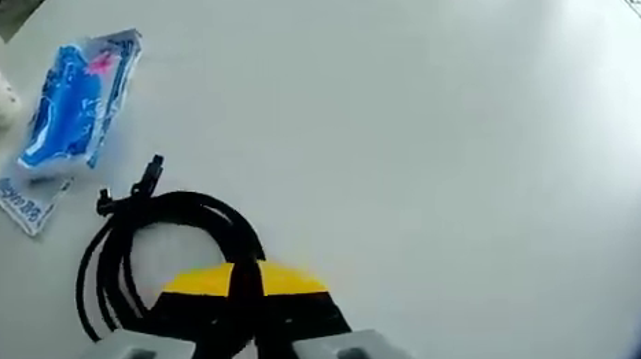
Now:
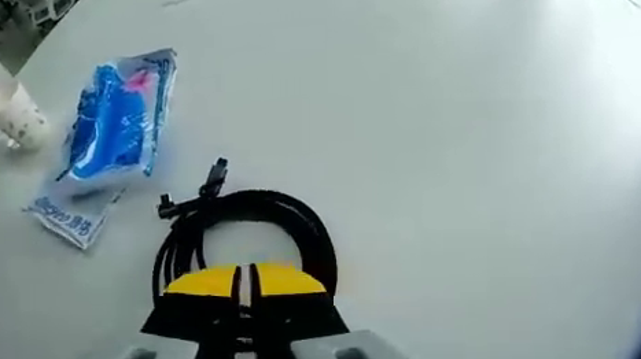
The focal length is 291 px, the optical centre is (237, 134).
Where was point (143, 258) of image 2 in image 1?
[79, 251]
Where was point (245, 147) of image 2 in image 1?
[194, 142]
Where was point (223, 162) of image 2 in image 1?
[159, 159]
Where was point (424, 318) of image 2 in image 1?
out of view
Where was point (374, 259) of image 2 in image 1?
hidden
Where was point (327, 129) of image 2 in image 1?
[286, 130]
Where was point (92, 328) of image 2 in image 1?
[37, 314]
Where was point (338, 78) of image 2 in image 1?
[309, 71]
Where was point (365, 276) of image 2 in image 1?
hidden
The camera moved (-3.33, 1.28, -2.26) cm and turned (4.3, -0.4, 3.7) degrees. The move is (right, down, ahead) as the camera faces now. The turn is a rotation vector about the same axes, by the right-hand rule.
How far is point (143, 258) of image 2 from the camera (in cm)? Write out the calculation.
Same point in image 1: (79, 251)
Lens distortion: too large to triangulate
Depth by eye ≈ 19.0 cm
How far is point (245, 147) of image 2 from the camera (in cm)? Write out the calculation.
Same point in image 1: (194, 142)
Lens distortion: small
Without the rotation = (194, 142) rotated by (-4.3, 0.4, -3.7) degrees = (197, 167)
Parallax in x = 197 - 245 = -48 px
Pixels from centre = 197 - 237 = -40 px
Depth = (focal length * move right - pixels from centre * move ahead) / parallax = (291 * (-3.33) - (-40) * (-2.26)) / (-48) = (-969.03 - 90.4) / (-48) = -1059.43 / (-48) = 22.1 cm
